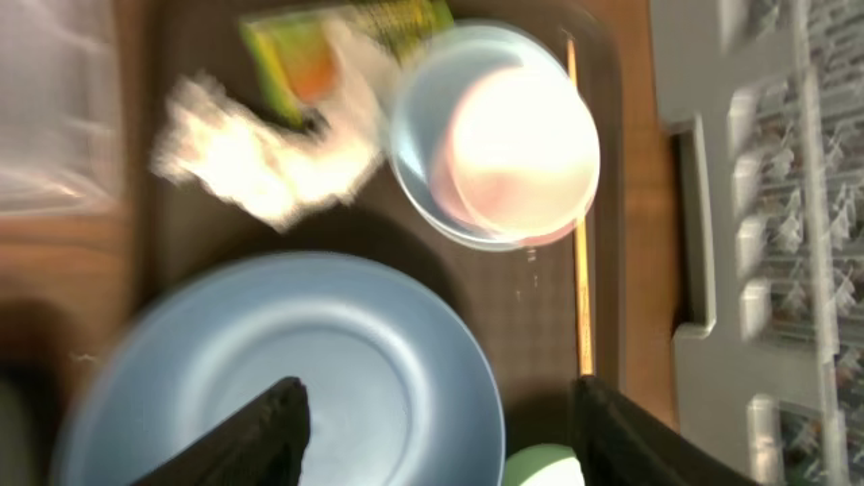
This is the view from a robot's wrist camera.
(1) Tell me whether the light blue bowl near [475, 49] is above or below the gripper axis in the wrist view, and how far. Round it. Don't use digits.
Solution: up by six centimetres
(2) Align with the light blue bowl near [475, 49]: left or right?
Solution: right
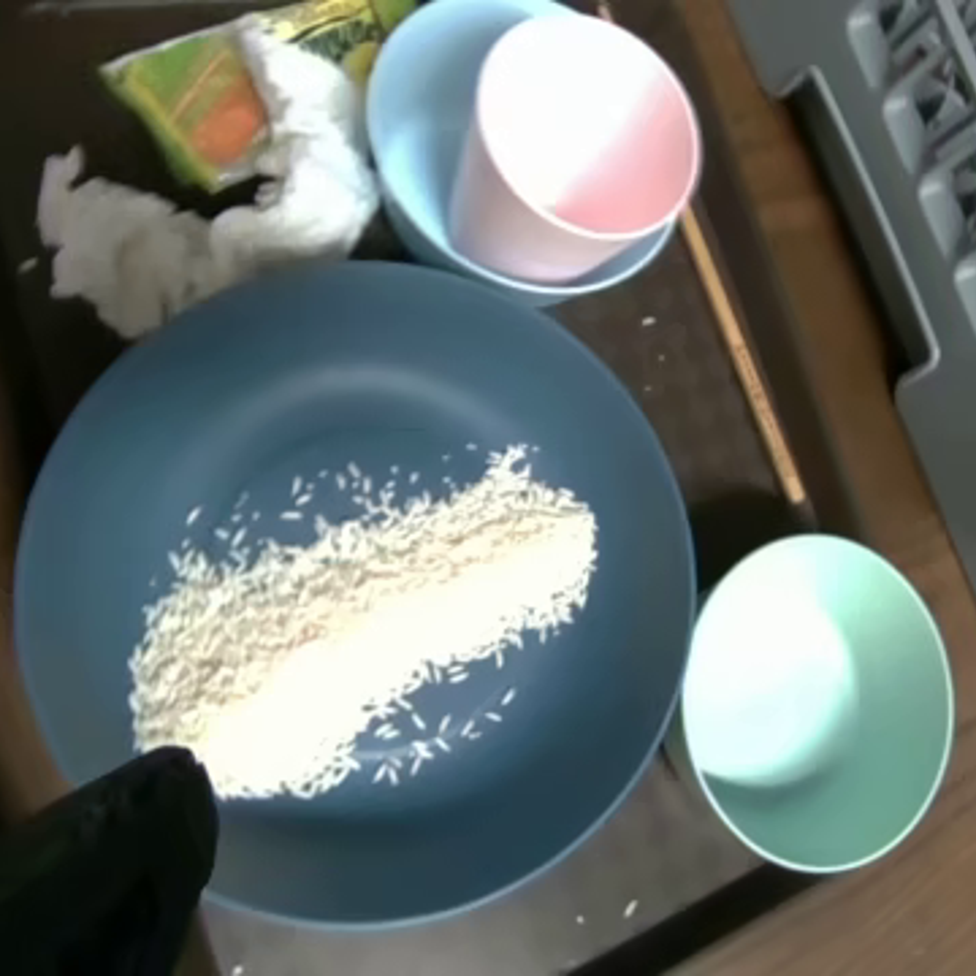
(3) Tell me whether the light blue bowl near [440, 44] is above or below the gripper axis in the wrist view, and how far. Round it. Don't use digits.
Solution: up by eight centimetres
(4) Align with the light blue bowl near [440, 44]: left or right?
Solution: left
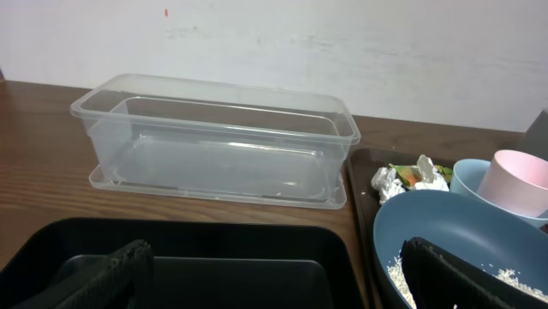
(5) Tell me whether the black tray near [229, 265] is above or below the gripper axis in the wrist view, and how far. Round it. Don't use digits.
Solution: down by fourteen centimetres
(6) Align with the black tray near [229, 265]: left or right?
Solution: left
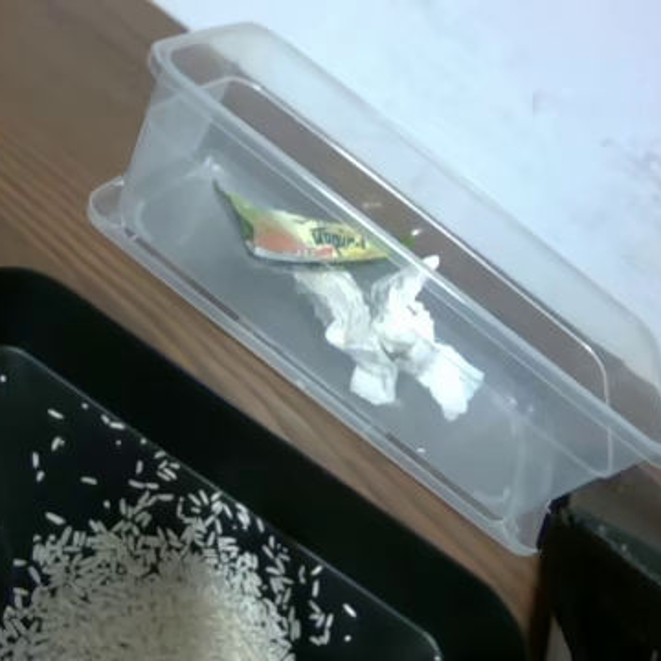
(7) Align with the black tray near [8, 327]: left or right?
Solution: left
